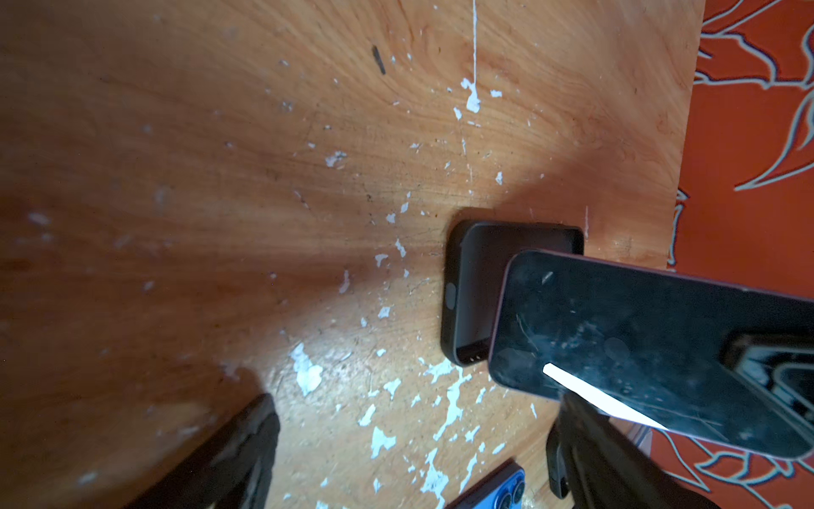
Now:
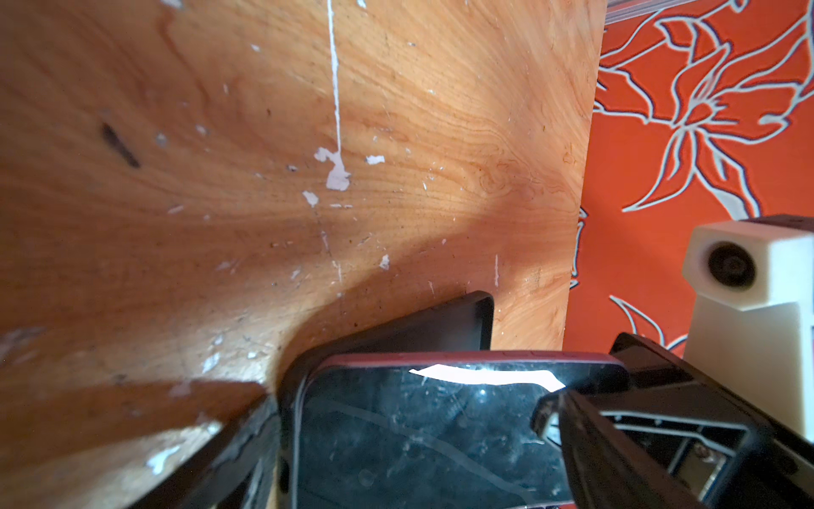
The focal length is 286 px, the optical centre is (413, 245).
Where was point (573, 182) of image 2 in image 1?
[669, 155]
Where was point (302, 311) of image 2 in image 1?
[448, 194]
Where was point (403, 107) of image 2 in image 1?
[516, 55]
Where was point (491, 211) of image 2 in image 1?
[583, 160]
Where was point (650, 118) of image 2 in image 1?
[772, 82]
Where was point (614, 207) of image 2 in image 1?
[724, 185]
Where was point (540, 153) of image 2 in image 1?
[632, 116]
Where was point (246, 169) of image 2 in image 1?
[427, 85]
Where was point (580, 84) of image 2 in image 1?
[677, 50]
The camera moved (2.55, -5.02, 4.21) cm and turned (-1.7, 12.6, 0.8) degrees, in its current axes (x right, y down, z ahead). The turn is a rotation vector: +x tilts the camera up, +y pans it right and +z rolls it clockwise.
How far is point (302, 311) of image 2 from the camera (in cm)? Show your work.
Same point in image 1: (448, 194)
Lens distortion: small
With the camera's turn undone = (448, 194) rotated by (1.7, -12.6, -0.8) degrees = (384, 185)
Disparity in y = 185 − 311 = -126 px
Pixels from centre = 185 − 245 = -60 px
Depth = (focal length × move down − pixels from centre × move ahead) / disparity = (286 × (-5.02) − (-60) × 4.21) / (-126) = (-1435.72 − (-252.6)) / (-126) = -1183.12 / (-126) = 9.4 cm
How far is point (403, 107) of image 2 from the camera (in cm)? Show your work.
Same point in image 1: (516, 55)
Lens distortion: small, but non-square pixels can throw off triangulation
Depth ≈ 13.0 cm
